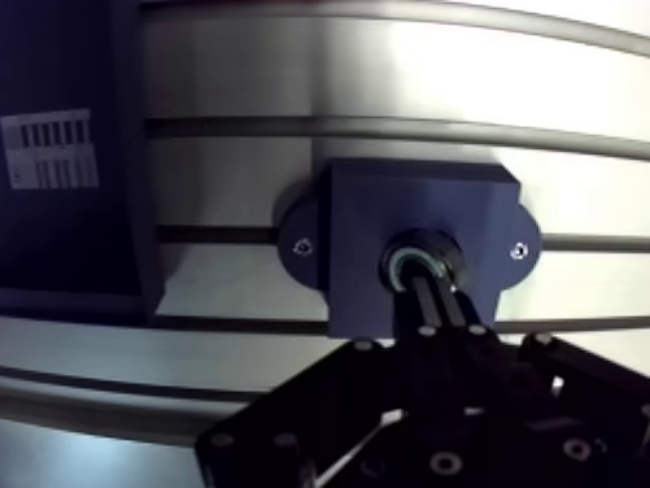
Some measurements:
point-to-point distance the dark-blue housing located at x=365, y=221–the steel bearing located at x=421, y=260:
2.6 cm
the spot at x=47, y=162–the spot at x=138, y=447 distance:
17.6 cm
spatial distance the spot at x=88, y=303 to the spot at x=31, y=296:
3.3 cm
